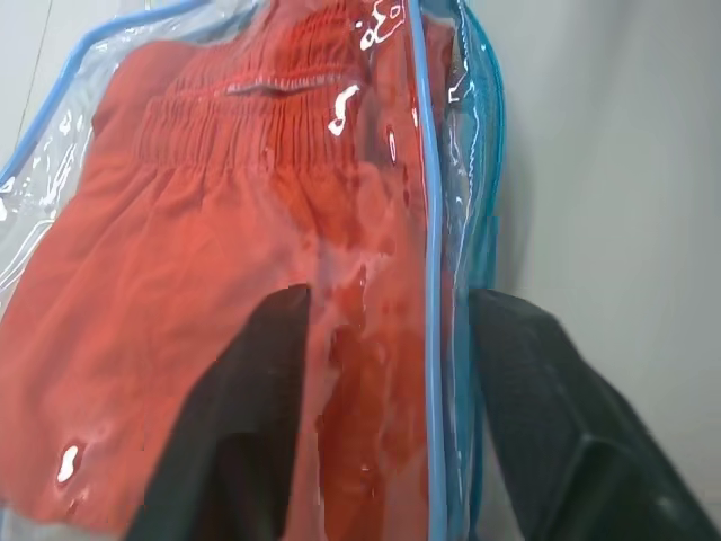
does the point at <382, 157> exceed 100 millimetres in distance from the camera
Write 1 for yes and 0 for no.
1
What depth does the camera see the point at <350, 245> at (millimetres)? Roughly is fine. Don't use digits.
one hundred nineteen millimetres
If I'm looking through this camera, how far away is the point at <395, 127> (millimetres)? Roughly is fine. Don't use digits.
one hundred twenty-six millimetres
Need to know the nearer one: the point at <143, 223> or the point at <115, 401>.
the point at <115, 401>
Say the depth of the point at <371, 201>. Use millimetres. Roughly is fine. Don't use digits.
one hundred twenty-one millimetres
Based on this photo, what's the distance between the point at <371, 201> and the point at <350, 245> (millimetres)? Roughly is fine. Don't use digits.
thirteen millimetres
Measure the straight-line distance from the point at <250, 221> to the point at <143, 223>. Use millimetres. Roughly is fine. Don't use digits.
thirty-eight millimetres
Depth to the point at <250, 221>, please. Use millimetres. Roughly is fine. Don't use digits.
one hundred thirty-two millimetres
